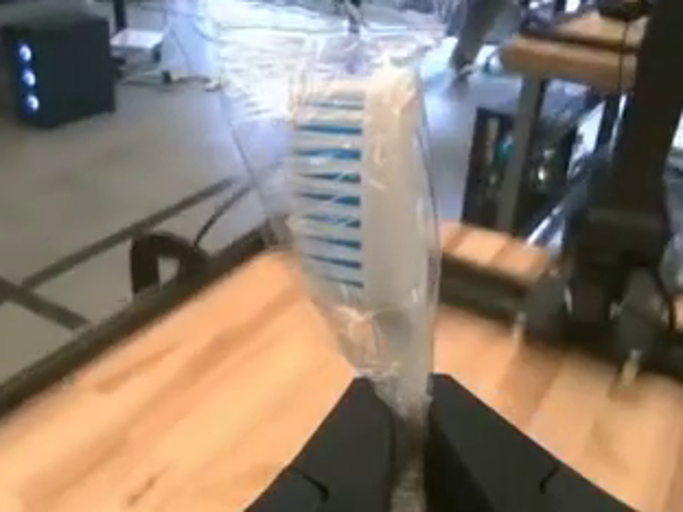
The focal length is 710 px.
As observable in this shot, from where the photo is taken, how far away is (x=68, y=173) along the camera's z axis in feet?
10.595

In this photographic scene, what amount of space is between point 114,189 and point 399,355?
3.182 metres

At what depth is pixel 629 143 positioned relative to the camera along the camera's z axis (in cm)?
55.9

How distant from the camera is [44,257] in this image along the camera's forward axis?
2570 mm

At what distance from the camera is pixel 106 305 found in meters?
2.306

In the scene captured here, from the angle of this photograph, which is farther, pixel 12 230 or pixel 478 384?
pixel 12 230

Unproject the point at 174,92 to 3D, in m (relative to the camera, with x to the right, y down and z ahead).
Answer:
(-1.028, -0.999, 4.393)

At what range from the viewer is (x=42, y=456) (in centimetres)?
52.5

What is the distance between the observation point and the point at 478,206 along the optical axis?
2710mm

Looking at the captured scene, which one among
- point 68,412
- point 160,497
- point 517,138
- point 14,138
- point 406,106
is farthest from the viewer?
point 14,138

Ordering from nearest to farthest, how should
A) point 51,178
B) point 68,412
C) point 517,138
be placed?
point 68,412, point 517,138, point 51,178

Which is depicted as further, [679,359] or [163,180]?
[163,180]

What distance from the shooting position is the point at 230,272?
78.0cm

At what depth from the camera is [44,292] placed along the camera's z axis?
2359 millimetres

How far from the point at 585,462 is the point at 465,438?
1.697ft

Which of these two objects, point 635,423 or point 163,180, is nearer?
point 635,423

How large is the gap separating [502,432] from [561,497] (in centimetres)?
1.8

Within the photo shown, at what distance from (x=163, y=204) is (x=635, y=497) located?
2691 millimetres

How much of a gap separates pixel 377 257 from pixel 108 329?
1.961 ft

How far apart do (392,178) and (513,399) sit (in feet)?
1.809

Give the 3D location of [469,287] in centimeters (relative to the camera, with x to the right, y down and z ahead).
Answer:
(13.5, 3.4, 74.9)

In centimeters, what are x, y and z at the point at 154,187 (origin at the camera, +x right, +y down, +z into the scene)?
(-82.8, -30.3, 315.4)

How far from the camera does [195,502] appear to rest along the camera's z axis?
49.4 centimetres
